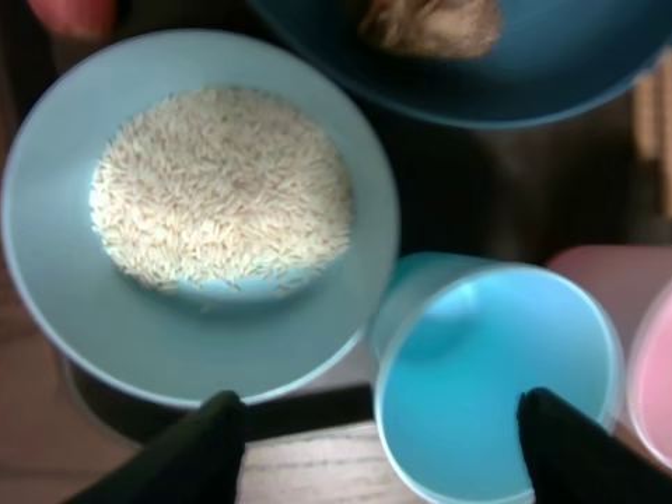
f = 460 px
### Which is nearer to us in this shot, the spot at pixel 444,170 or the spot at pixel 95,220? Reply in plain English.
Of the spot at pixel 444,170 and the spot at pixel 95,220, the camera is closer to the spot at pixel 95,220.

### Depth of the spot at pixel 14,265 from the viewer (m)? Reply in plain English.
Seen from the camera, the spot at pixel 14,265 lies at a depth of 0.146 metres.

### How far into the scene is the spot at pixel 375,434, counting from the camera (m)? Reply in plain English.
The distance from the camera to the spot at pixel 375,434 is 0.218 metres.

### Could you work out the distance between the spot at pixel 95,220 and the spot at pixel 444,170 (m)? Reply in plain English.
Going straight from the spot at pixel 95,220 to the spot at pixel 444,170 covers 0.139 metres.

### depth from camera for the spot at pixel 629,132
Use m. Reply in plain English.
Looking through the camera, the spot at pixel 629,132 is about 0.204 metres away.

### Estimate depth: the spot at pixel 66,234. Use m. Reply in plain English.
Seen from the camera, the spot at pixel 66,234 lies at a depth of 0.160 metres.

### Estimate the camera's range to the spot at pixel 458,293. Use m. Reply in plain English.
The estimated depth of the spot at pixel 458,293 from the camera is 0.203 metres.

